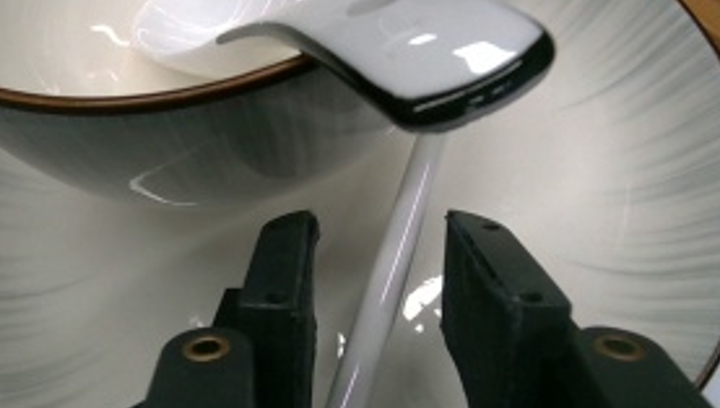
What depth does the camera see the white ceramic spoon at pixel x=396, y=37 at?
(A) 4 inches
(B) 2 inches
B
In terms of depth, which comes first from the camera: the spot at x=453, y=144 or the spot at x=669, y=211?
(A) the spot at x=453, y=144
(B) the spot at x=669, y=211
B
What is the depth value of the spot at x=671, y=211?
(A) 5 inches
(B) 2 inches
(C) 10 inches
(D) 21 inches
A
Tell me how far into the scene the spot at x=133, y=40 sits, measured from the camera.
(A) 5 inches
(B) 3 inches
A
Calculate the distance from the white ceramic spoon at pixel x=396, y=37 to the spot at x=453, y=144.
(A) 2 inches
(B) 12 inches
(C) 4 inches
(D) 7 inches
C
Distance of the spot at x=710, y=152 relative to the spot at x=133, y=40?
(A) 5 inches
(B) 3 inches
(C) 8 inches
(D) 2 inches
A
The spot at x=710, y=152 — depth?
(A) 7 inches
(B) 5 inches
B
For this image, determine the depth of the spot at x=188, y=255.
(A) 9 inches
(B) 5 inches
B
